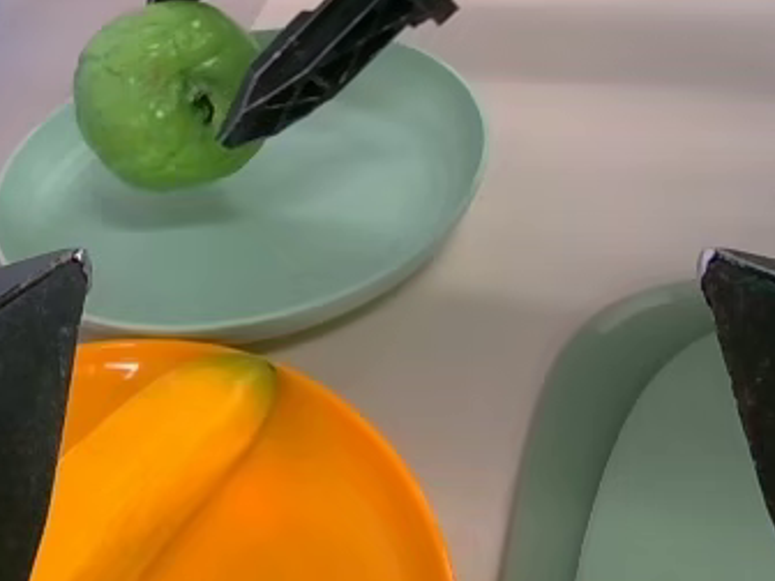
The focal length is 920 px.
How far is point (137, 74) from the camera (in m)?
0.305
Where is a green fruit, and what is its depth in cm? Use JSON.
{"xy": [164, 97], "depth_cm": 30.7}
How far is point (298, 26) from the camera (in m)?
0.294
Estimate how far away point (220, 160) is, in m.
0.330
